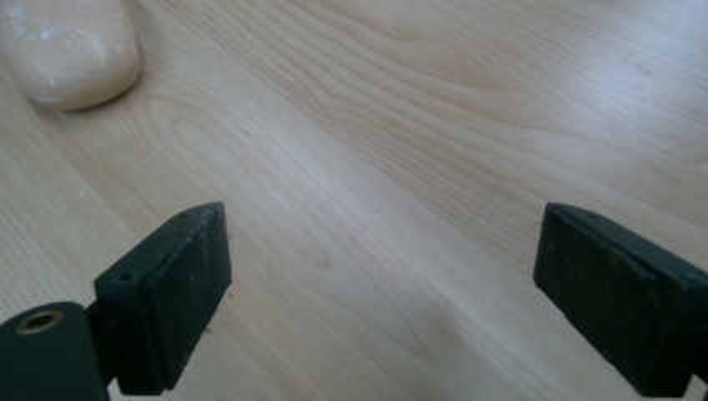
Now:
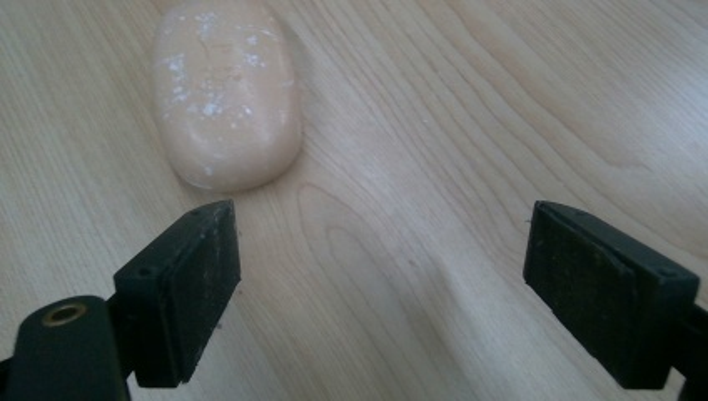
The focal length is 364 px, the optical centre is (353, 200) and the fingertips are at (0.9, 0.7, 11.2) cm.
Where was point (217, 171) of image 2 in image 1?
[60, 80]
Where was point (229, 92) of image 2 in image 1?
[62, 21]
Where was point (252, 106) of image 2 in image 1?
[84, 28]
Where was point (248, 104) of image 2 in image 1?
[80, 27]
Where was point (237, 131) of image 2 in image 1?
[72, 46]
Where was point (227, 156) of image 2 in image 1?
[65, 66]
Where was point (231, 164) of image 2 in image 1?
[70, 72]
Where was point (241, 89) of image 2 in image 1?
[73, 18]
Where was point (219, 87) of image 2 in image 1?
[53, 20]
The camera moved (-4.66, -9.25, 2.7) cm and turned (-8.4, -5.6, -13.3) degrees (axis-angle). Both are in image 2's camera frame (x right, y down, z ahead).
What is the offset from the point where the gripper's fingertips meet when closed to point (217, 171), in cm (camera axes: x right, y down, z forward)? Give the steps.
Match in image 1: (60, 80)
Lens distortion: small
With the camera's turn undone = (60, 80) rotated by (8.4, 5.6, 13.3) degrees = (136, -34)
Parallax in y = -34 - 171 = -205 px
Pixels from centre = -34 - 200 = -234 px
Depth = (focal length * move down - pixels from centre * move ahead) / parallax = (364 * (-9.25) - (-234) * 2.7) / (-205) = (-3367 - (-631.8)) / (-205) = -2735.2 / (-205) = 13.3 cm
Right of the camera = (x - centre x) * depth / focal length = (217 - 353) * 13.3 / 364 = -5.0 cm
Down from the camera = (y - centre y) * depth / focal length = (171 - 200) * 13.3 / 364 = -1.1 cm
Offset = (right, down, depth) - fingertips = (-5.0, -1.1, 13.3) - (0.9, 0.7, 11.2) = (-5.9, -1.8, 2.1) cm
Would the fingertips close on that exact spot? no
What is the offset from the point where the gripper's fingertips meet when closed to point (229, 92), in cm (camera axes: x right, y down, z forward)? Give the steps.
Match in image 1: (62, 21)
Lens distortion: small
With the camera's turn undone = (62, 21) rotated by (8.4, 5.6, 13.3) degrees = (146, -98)
Parallax in y = -98 - 92 = -190 px
Pixels from centre = -98 - 200 = -298 px
Depth = (focal length * move down - pixels from centre * move ahead) / parallax = (364 * (-9.25) - (-298) * 2.7) / (-190) = (-3367 - (-804.6)) / (-190) = -2562.4 / (-190) = 13.5 cm
Right of the camera = (x - centre x) * depth / focal length = (229 - 353) * 13.5 / 364 = -4.6 cm
Down from the camera = (y - centre y) * depth / focal length = (92 - 200) * 13.5 / 364 = -4.0 cm
Offset = (right, down, depth) - fingertips = (-4.6, -4.0, 13.5) - (0.9, 0.7, 11.2) = (-5.5, -4.7, 2.3) cm
Would the fingertips close on that exact spot? no
